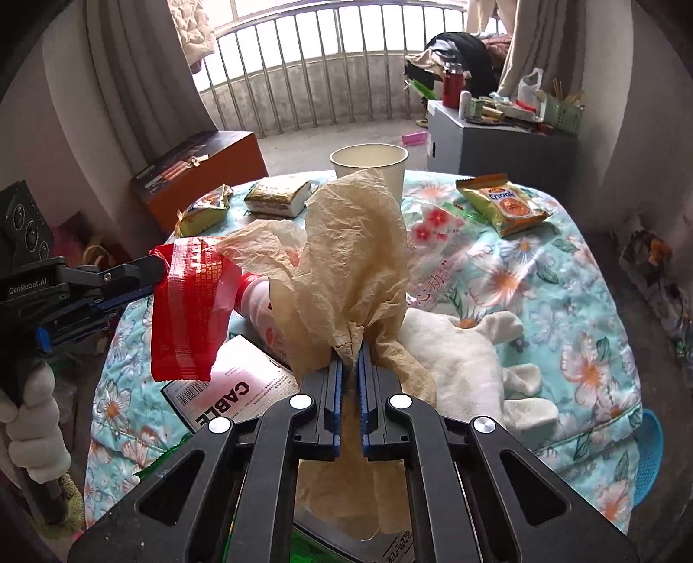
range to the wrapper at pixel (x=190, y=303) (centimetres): 13.3
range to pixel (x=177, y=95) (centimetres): 74.2
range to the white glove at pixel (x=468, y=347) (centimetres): 12.5
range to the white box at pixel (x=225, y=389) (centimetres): 14.9
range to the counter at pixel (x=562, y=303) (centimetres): 19.6
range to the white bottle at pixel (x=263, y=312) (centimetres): 17.9
